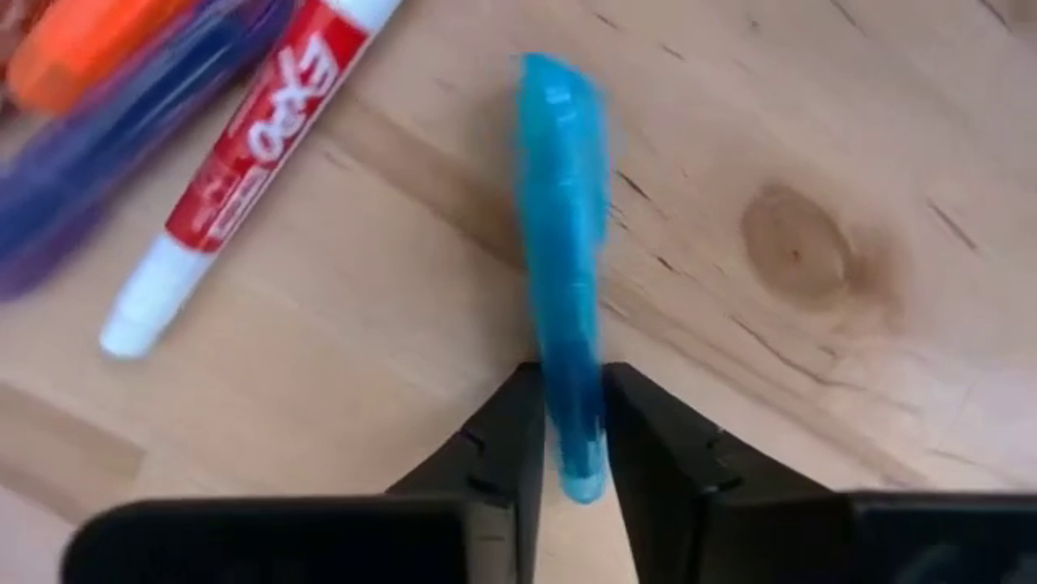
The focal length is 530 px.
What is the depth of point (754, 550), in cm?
4.9
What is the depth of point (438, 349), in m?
0.098
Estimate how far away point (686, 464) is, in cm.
6.5
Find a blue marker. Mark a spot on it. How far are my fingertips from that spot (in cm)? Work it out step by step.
Where the fingertips would meet: pixel (573, 384), depth ≈ 10.9 cm
Blue marker: pixel (563, 156), depth ≈ 8.2 cm
Forward = object depth − fingertip depth = 8.2 − 10.9 = -2.7 cm
Right of the fingertips ≈ -0.4 cm
Down from the fingertips ≈ -4.0 cm
Total distance = √(forward² + right² + down²) = √((-2.7)² + (-0.4)² + (-4.0)²) = 4.8 cm
